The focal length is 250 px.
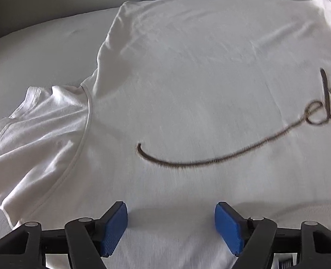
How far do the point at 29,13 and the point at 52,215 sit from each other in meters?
0.566

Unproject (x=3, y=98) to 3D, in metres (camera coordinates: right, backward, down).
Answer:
(-0.240, -0.308, -0.058)

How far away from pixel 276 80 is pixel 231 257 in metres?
0.203

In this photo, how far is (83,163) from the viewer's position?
0.206 m

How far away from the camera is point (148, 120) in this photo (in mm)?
234

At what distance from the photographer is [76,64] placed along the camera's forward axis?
12.93 inches

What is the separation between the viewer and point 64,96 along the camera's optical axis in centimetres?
26.7

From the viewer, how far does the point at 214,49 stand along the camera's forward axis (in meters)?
0.316

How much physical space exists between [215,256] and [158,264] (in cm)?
3.7

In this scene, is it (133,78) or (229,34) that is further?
(229,34)

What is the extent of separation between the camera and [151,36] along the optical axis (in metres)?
0.358

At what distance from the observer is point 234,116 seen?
226mm

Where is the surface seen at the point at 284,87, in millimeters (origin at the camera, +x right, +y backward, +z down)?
(132, -251, -54)

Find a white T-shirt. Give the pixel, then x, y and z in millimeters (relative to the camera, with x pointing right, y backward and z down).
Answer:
(195, 75), at (34, -278, -68)

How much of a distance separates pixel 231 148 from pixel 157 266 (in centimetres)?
11.0

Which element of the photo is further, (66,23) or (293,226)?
(66,23)

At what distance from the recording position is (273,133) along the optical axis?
0.205m

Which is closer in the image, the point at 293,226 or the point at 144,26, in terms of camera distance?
the point at 293,226
